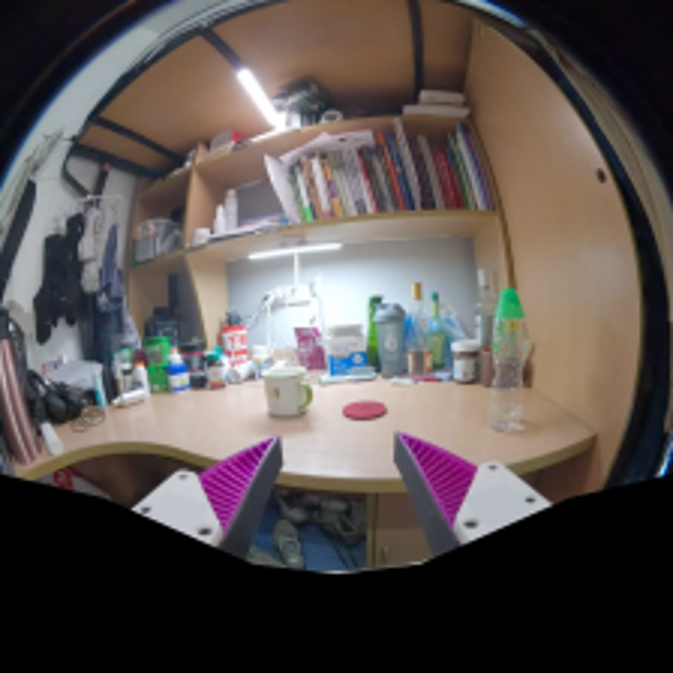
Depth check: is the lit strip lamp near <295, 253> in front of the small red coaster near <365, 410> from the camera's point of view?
No.
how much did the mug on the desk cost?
i can't tell what the mug cost from a photo.
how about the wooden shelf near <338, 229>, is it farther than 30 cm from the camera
Yes.
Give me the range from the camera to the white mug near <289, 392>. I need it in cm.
51.2
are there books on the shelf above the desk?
yes, there's a row of books standing on the shelf above the desk.
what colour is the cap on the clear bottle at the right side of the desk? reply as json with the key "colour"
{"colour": "green"}
